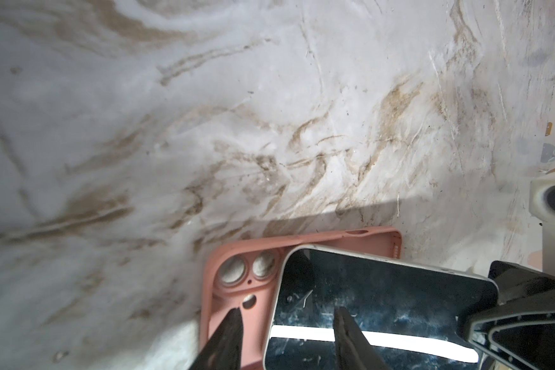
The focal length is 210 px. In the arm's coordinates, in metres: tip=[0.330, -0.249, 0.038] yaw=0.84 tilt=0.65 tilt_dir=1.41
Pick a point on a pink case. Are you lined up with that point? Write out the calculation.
Pink case: pixel (223, 294)
Spot straight below the gripper: (261, 295)
Gap right in the image ≈ -0.020 m
Gap up in the image ≈ 0.006 m
Image right, in the arm's axes = (cos(yaw), sin(yaw)) = (cos(0.84), sin(0.84)) = (0.667, 0.745)
Image up, in the arm's axes = (-sin(yaw), cos(yaw)) = (-0.745, 0.667)
Move = gap right * image right + gap up * image up = -0.020 * (0.667, 0.745) + 0.006 * (-0.745, 0.667) = (-0.018, -0.011) m
New position = tip + move = (0.330, -0.249) + (-0.018, -0.011) = (0.312, -0.260) m
Length of the move = sqrt((-0.018)^2 + (-0.011)^2) = 0.021 m
Lined up (within 0.02 m)? 0.021 >= 0.02, so no
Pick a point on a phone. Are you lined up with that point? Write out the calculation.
Phone: pixel (409, 303)
Spot straight below the gripper: (261, 295)
Gap right in the image ≈ 0.081 m
Gap up in the image ≈ -0.012 m
Image right, in the arm's axes = (cos(yaw), sin(yaw)) = (cos(0.84), sin(0.84)) = (0.667, 0.745)
Image up, in the arm's axes = (-sin(yaw), cos(yaw)) = (-0.745, 0.667)
Move = gap right * image right + gap up * image up = 0.081 * (0.667, 0.745) + (-0.012) * (-0.745, 0.667) = (0.063, 0.052) m
New position = tip + move = (0.330, -0.249) + (0.063, 0.052) = (0.393, -0.197) m
Length of the move = sqrt(0.063^2 + 0.052^2) = 0.082 m
Lined up (within 0.02 m)? 0.082 >= 0.02, so no
